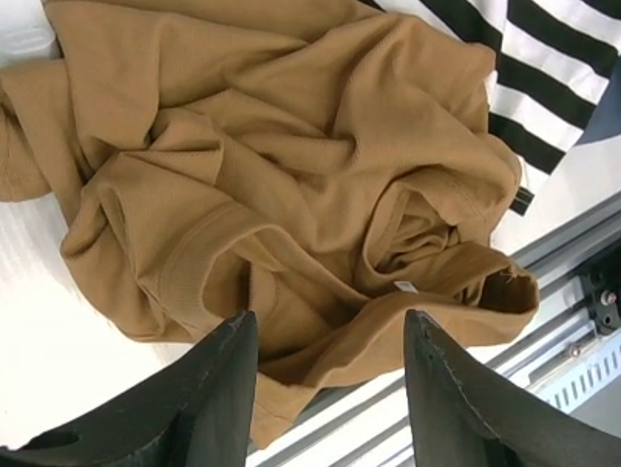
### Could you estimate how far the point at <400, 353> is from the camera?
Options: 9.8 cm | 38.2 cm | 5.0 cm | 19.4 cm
38.2 cm

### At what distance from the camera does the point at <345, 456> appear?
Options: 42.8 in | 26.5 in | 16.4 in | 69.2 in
16.4 in

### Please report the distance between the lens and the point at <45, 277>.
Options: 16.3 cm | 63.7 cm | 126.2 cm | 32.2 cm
32.2 cm

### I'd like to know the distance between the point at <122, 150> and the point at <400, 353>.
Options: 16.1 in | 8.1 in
8.1 in

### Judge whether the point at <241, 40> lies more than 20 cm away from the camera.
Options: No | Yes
Yes

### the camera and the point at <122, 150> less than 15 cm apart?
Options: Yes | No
No

